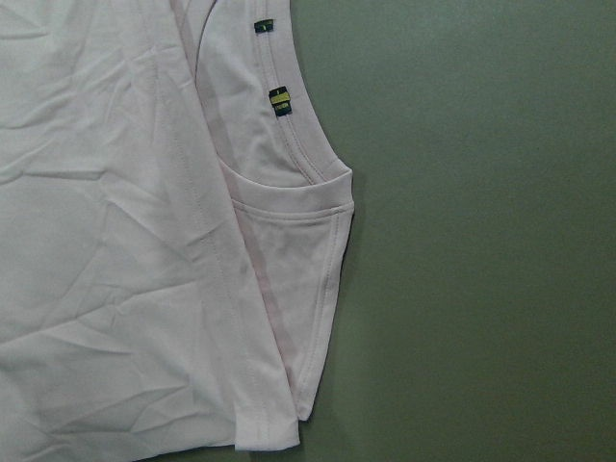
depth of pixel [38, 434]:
12.6 in
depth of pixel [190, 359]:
11.7 in
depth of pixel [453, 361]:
10.1 in
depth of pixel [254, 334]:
11.2 in
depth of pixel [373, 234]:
10.5 in
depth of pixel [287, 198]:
11.0 in
